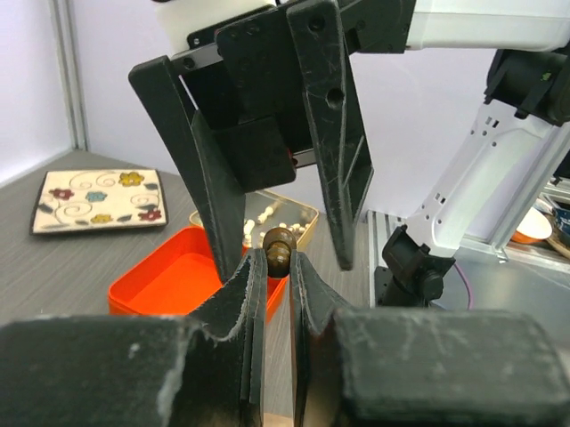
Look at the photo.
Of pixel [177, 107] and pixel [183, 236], pixel [183, 236] is lower.
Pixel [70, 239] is 0 millimeters above the table.
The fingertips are 300 millimeters off the table.
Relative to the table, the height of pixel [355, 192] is 307 millimeters.
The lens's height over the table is 395 millimeters.
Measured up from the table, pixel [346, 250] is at 301 millimeters.
